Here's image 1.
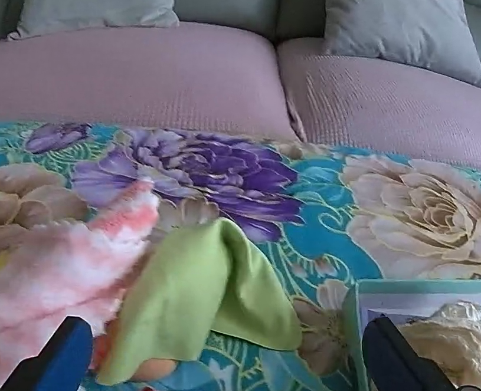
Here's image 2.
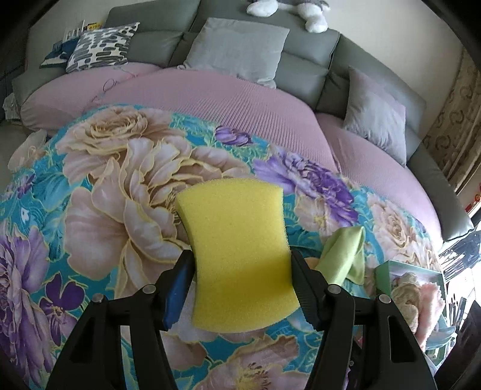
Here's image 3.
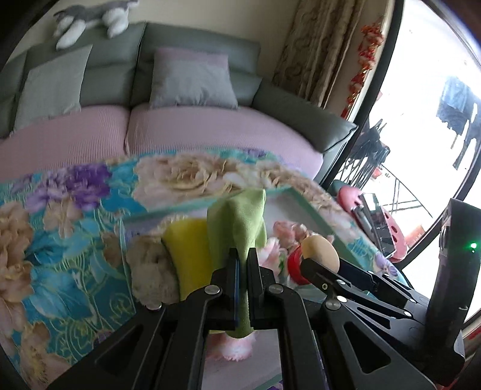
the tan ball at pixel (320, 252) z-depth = 6.3 inches
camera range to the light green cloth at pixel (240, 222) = 4.6 inches
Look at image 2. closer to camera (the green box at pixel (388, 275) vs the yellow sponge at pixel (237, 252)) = the yellow sponge
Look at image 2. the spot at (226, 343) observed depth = 5.2 inches
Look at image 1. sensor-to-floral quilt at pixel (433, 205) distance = 13.0 inches
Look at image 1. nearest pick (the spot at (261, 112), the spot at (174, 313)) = the spot at (174, 313)
